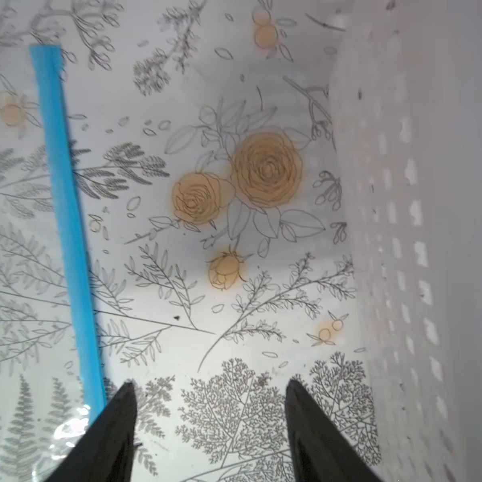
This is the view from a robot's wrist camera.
Q: How far do I need to slide sideways to line up with the zipper at <64, 217>? Use a full sentence.
A: Centering the tool tip on the zipper at <64, 217> calls for a sideways translation of 8 cm left.
Q: Project the fingertip-to-zipper at <64, 217> vector onto the approach axis: how long is it? Use a full sentence.
A: Counting only the direction the gripper points, the zipper at <64, 217> is ahead of the jaw tips by 7 cm.
